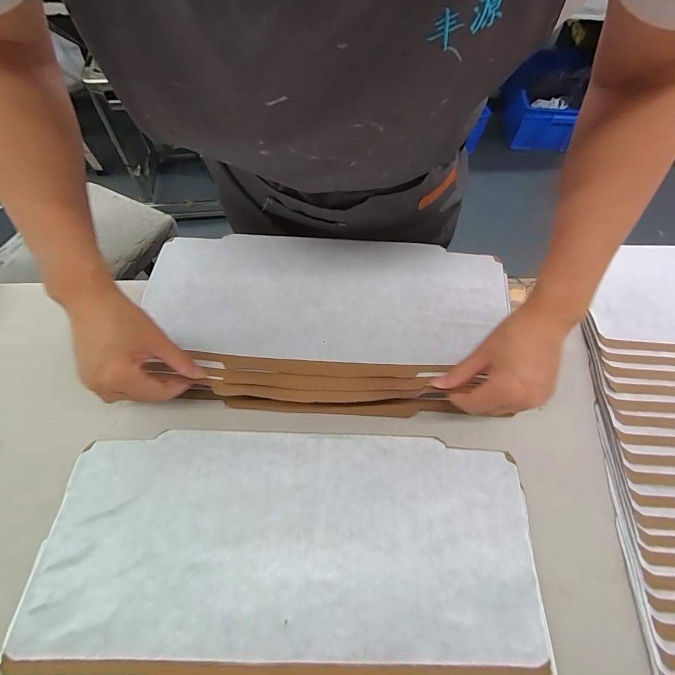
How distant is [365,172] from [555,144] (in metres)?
1.62

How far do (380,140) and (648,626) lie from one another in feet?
1.50

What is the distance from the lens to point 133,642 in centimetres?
30.9

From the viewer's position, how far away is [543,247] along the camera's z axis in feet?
4.75

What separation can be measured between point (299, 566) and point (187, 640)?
0.10 meters

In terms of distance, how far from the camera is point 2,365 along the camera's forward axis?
0.41 metres

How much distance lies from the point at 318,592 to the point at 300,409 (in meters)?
0.16

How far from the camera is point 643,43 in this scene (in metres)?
0.23

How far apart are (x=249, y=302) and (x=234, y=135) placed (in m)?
0.22

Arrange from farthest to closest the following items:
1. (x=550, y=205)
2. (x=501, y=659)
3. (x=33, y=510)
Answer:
(x=550, y=205)
(x=33, y=510)
(x=501, y=659)

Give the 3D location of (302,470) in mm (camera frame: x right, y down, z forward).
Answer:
(-33, 130, 362)

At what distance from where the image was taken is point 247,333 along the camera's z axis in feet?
1.32

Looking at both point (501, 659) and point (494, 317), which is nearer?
point (501, 659)

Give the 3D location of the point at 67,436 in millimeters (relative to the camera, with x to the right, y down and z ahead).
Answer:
(-271, 97, 379)

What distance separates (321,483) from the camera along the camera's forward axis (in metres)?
0.36

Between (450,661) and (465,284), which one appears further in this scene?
(465,284)

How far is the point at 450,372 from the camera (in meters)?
0.34

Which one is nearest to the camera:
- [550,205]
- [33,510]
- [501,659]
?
[501,659]

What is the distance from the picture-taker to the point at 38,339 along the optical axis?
0.42 metres

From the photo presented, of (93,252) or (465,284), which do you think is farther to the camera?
(465,284)

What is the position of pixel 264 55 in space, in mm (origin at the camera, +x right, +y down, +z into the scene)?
(-37, -143, 172)

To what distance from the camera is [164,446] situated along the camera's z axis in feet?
1.22

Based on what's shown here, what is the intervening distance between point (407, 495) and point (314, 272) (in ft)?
0.88
